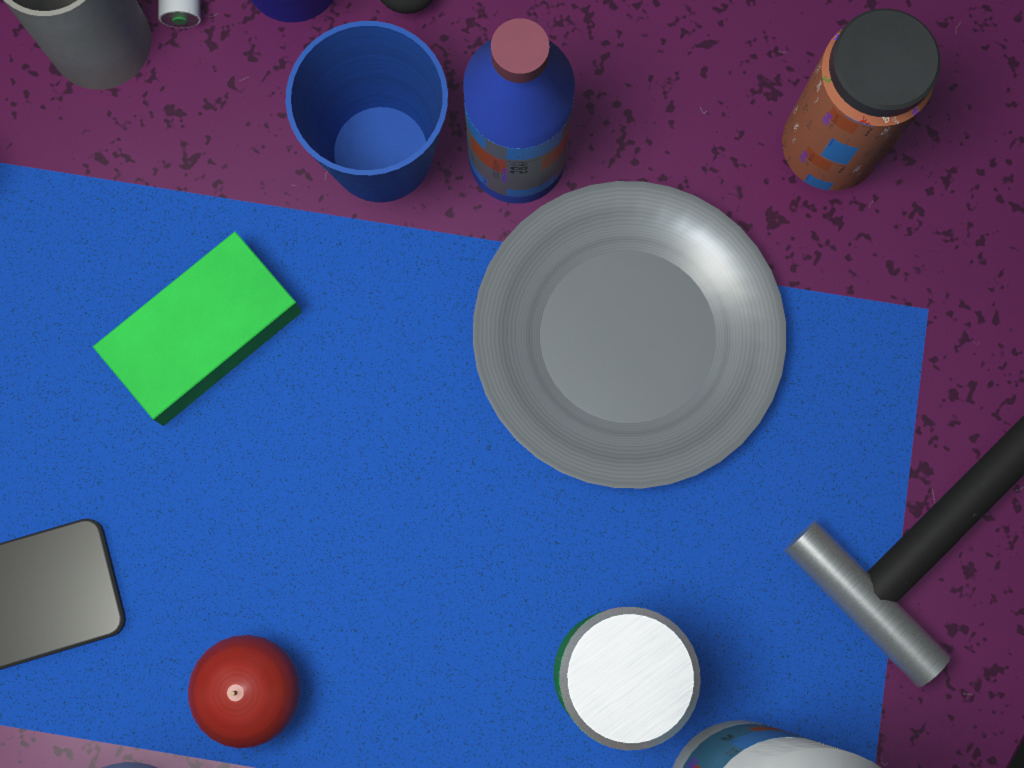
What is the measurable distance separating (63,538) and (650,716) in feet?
1.207

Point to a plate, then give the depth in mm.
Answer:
[629, 334], 917 mm

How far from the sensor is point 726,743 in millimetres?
780

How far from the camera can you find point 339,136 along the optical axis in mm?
938

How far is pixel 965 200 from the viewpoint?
0.937 m

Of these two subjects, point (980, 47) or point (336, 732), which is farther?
point (980, 47)

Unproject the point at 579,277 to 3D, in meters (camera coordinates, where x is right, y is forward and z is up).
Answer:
(0.042, 0.923, 0.066)

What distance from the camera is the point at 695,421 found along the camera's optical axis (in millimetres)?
903

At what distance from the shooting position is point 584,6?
37.71 inches

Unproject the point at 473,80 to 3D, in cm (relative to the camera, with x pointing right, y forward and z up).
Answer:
(-2.1, 80.6, 16.4)

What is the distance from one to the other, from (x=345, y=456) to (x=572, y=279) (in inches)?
6.97

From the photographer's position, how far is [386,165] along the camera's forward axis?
935mm

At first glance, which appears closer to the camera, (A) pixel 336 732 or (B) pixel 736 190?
(A) pixel 336 732

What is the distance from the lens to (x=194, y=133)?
0.942 meters

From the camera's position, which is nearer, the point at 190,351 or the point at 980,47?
the point at 190,351

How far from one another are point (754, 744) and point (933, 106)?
0.441 m

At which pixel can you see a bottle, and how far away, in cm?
(518, 112), 79.8 cm

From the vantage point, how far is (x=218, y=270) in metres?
0.897

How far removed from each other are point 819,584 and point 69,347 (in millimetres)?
477
